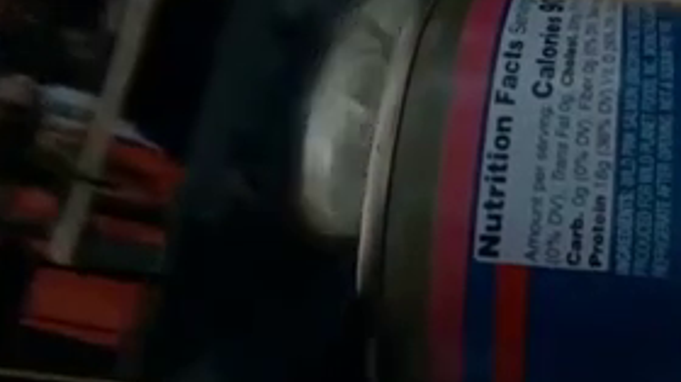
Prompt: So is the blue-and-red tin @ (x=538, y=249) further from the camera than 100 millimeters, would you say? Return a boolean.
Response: false

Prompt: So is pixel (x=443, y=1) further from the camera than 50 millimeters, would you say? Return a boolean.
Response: true

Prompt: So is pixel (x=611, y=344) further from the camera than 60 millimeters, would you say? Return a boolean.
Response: true

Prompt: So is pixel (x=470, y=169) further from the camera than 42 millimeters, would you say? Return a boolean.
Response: true

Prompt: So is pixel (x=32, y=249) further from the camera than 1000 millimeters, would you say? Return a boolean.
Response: true

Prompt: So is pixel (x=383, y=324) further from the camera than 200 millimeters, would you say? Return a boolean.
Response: false

